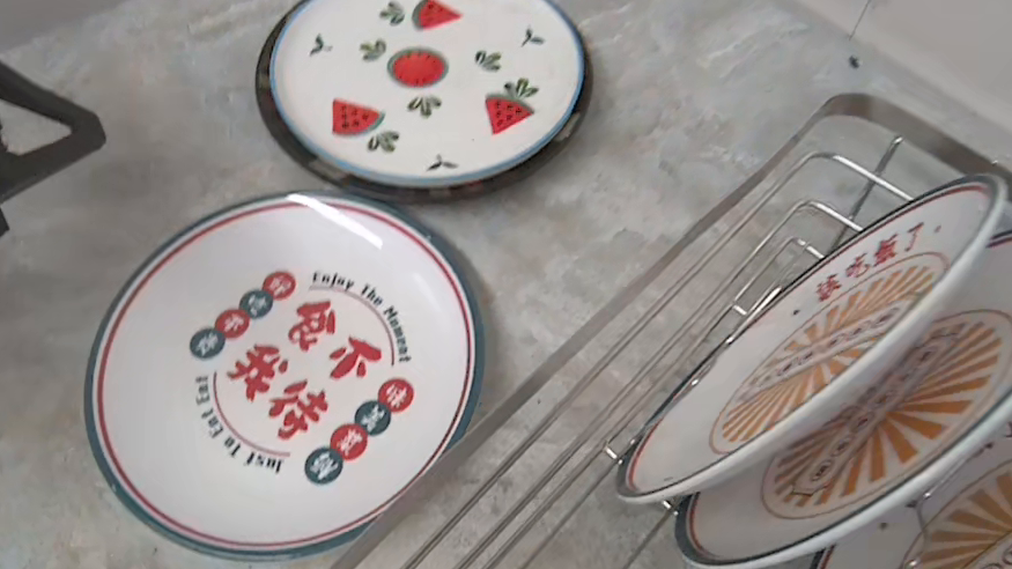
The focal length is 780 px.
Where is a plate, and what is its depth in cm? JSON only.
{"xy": [285, 360], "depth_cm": 41.7}
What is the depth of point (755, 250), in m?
0.461
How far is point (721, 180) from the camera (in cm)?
49.9
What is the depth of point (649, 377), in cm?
41.4
